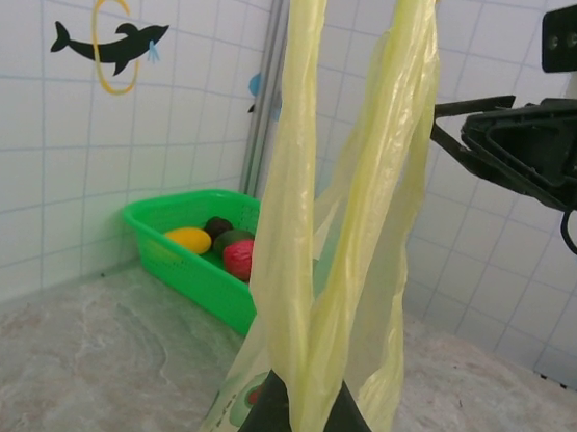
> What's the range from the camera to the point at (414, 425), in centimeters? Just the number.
47.3
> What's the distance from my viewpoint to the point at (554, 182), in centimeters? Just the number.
23.2
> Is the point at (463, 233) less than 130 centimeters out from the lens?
yes
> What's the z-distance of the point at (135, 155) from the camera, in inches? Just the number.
25.8
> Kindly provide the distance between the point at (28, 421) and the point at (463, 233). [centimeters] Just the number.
66.8
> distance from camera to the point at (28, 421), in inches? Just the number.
15.1
